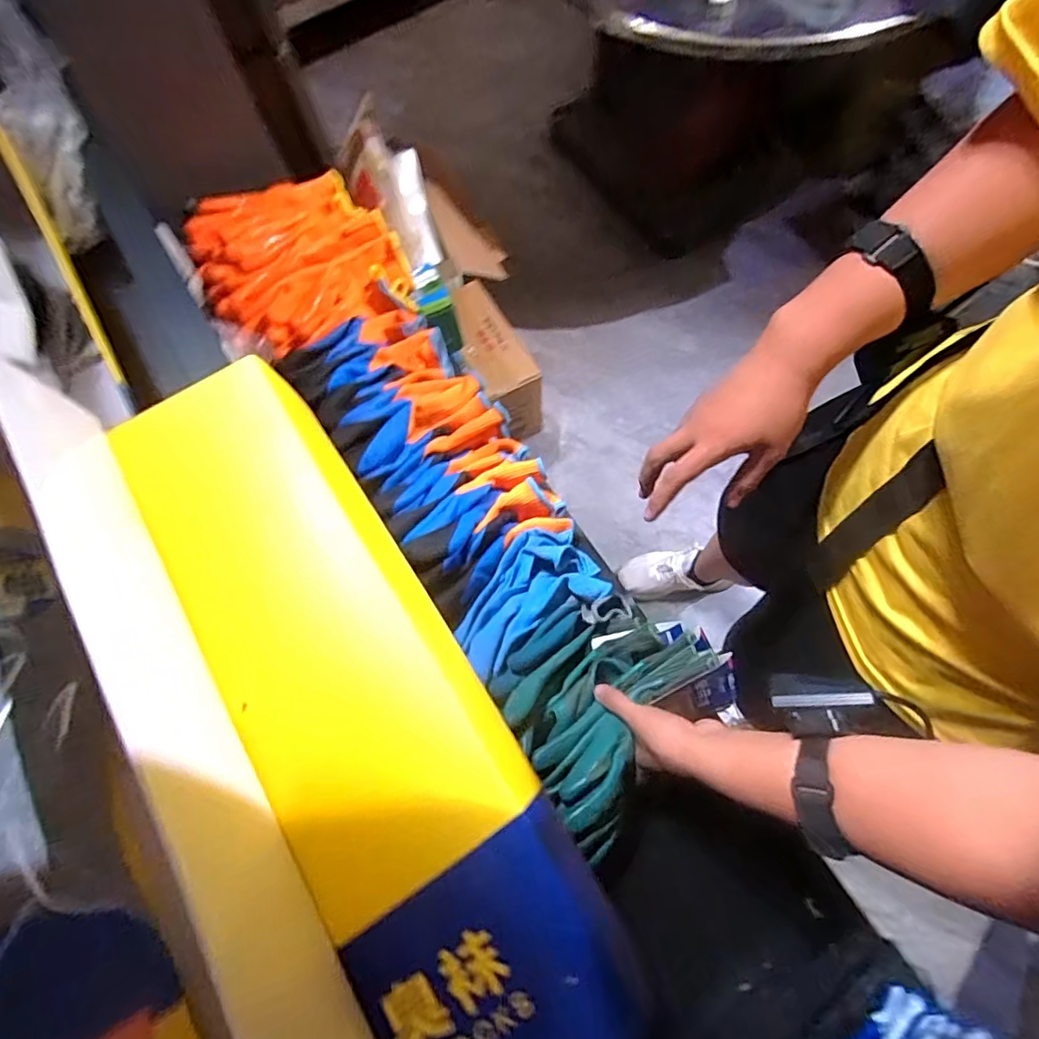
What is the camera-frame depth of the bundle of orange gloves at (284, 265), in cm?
76.2
